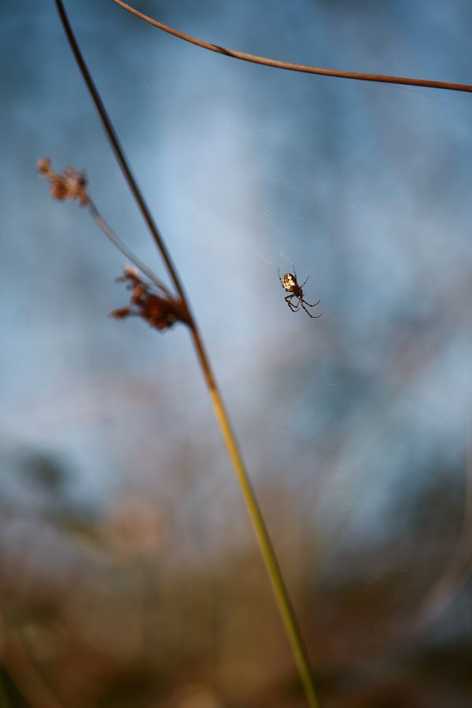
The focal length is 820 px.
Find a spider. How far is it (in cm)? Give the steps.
Location: (296, 293)
Opposite edges: (279, 268), (315, 318)
Span in the image = sqrt((315 - 279)**2 + (318 - 268)**2) = 62 px
Physical span ~ 1.4 cm
Distance = focal length * physical span / span in the image = 820 * 1.4 / 62 = 18.5 cm
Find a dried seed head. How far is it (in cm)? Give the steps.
Location: (149, 304)
Opposite edges: (116, 279), (188, 323)
Span in the image = sqrt((188 - 116)**2 + (323 - 279)**2) = 84 px
Physical span ~ 1.5 cm
Distance = focal length * physical span / span in the image = 820 * 1.5 / 84 = 14.6 cm
